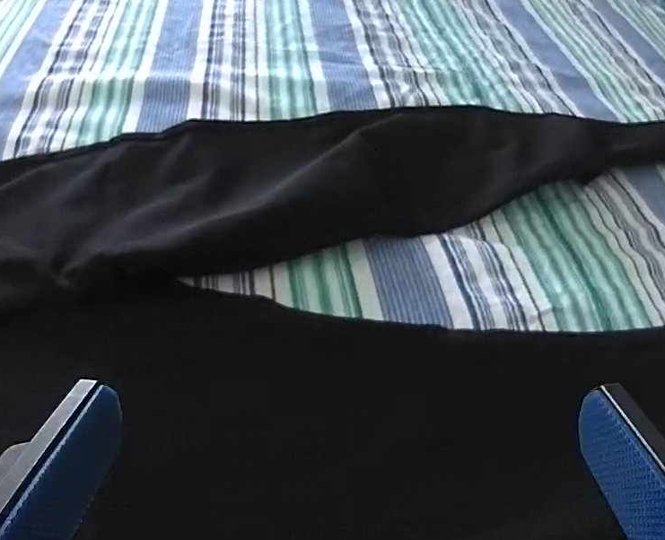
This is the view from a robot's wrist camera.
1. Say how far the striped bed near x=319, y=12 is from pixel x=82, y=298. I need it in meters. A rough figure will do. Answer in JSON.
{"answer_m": 0.54}
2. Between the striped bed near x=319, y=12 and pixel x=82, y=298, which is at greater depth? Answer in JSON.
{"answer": "striped bed near x=319, y=12"}
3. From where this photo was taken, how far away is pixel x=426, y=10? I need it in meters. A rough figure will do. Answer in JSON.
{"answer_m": 0.76}
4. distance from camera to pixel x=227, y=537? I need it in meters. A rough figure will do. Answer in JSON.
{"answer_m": 0.30}
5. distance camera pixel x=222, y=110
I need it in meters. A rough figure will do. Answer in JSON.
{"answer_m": 0.56}
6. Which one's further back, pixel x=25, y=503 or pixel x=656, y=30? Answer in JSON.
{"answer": "pixel x=656, y=30"}
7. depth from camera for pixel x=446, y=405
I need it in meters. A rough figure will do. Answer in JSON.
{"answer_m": 0.36}
